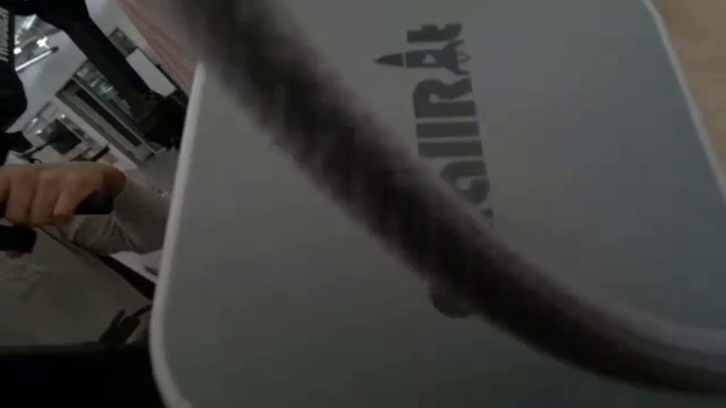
> Assess if the spot at column 395, row 23 is at a larger distance from the camera than the spot at column 702, row 42. (Y/N)
N
> Tell me the distance from the viewpoint to the spot at column 709, row 85. Measure in inches.
9 inches
> Please report the distance between the lens and the spot at column 680, row 27. Measure in inches.
11 inches
